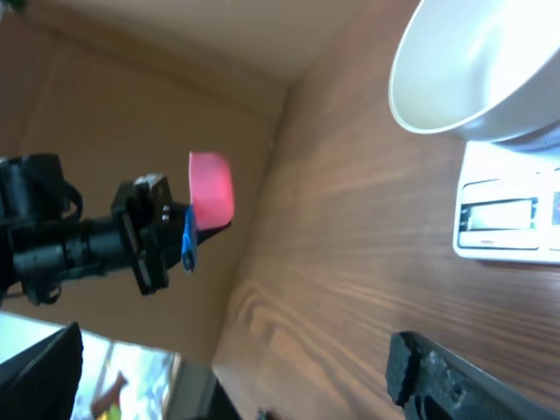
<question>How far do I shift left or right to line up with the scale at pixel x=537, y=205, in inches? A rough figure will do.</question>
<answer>My estimate is 8 in right.</answer>
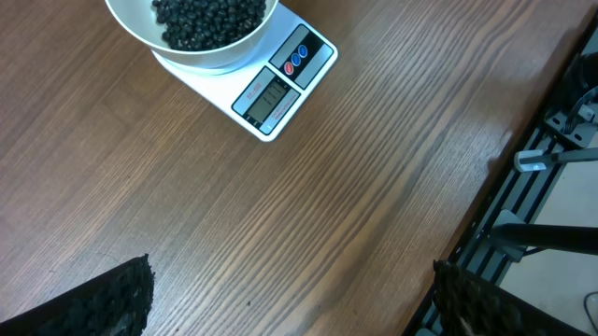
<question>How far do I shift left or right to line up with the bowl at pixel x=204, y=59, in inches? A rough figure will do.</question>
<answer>My estimate is 4 in left.</answer>
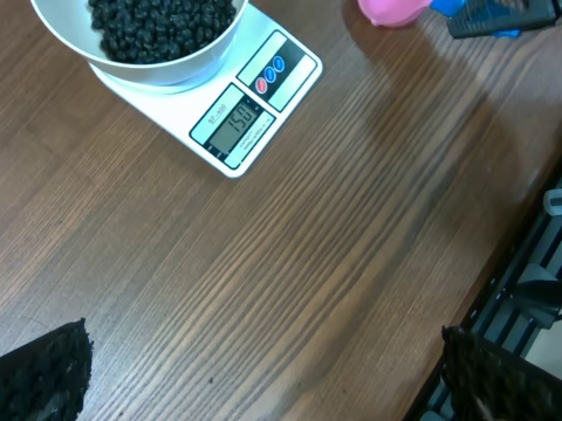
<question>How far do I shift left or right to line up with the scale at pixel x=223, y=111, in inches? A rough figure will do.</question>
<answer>My estimate is 2 in left.</answer>
